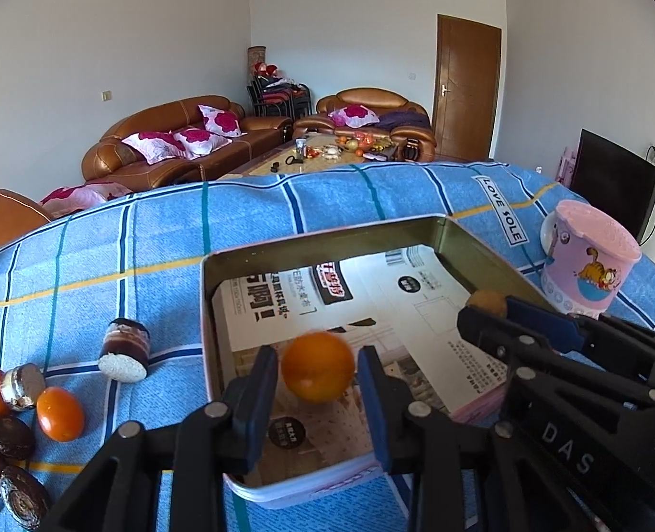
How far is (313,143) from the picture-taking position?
1867 millimetres

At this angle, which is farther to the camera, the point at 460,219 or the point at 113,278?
the point at 460,219

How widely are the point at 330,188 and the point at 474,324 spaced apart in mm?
185

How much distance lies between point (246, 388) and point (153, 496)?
0.150ft

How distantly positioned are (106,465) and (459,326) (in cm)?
15.6

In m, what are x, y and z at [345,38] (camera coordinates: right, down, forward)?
(0.278, -3.105, 3.109)

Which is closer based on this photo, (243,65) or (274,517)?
(274,517)

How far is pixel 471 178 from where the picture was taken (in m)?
0.307

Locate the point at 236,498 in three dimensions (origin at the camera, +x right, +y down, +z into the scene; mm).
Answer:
(-43, 112, 103)

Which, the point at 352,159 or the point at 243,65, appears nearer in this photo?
the point at 352,159

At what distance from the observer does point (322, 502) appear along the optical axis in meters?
0.105

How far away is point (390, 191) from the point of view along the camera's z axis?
0.279 metres

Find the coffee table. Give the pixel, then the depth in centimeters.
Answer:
[266,164], 154.6 centimeters

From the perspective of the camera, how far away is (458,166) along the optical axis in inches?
13.02

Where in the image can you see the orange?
[317,367]

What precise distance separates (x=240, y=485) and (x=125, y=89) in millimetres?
2971

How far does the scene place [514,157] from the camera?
2895mm

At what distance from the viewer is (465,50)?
282.6 centimetres

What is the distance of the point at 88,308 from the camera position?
18.2 cm
